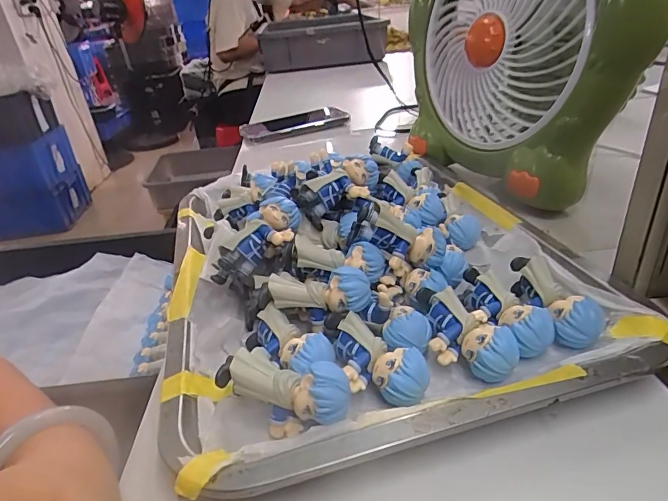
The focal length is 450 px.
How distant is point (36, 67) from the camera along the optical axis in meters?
2.242

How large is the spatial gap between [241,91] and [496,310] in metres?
2.016

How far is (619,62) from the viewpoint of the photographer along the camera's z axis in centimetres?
30.2

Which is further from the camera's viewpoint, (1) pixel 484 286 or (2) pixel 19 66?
(2) pixel 19 66

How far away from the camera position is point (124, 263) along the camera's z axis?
829 mm

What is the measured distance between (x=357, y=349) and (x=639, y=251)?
0.552 feet

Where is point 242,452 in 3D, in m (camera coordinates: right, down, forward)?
(-0.039, 0.085, 0.191)

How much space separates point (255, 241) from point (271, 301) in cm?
4.4

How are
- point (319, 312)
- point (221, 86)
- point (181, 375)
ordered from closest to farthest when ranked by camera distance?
point (181, 375), point (319, 312), point (221, 86)

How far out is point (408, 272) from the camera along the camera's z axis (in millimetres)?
283

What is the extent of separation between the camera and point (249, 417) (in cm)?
22.6

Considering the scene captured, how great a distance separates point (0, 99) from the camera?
7.252ft

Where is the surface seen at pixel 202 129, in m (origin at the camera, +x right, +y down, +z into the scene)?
(-0.704, -0.649, 2.435)

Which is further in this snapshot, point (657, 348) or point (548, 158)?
point (548, 158)

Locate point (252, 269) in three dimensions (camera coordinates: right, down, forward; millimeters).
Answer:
(-52, 12, 290)

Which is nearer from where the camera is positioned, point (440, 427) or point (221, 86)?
point (440, 427)

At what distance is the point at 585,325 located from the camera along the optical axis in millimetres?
235

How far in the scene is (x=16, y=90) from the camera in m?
2.121

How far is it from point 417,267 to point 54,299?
0.705 meters

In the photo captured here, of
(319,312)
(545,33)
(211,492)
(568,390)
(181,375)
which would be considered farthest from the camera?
(545,33)

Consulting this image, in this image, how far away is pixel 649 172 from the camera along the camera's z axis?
9.39 inches

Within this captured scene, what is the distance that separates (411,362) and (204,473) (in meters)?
0.102

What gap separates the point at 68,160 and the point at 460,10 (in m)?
2.665
